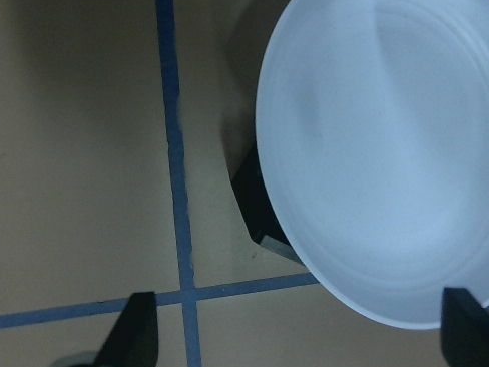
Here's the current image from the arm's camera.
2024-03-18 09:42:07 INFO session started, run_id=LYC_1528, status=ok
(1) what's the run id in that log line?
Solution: LYC_1528
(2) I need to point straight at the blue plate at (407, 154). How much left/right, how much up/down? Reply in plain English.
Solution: Aiming the tool tip at the blue plate at (407, 154) without moving forward requires 8.3 centimetres to the right and 3.0 centimetres up.
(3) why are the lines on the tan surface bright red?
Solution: they aren't red, the lines on the surface are dark blue.
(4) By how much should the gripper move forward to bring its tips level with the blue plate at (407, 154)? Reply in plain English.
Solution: The remaining forward travel before the fingers are even with the blue plate at (407, 154) is 14.2 centimetres.
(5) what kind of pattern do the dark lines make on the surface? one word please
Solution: grid
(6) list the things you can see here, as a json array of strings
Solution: ["pale round dish", "black object partly under the dish", "tan surface with dark blue lines", "dark gripper fingers"]
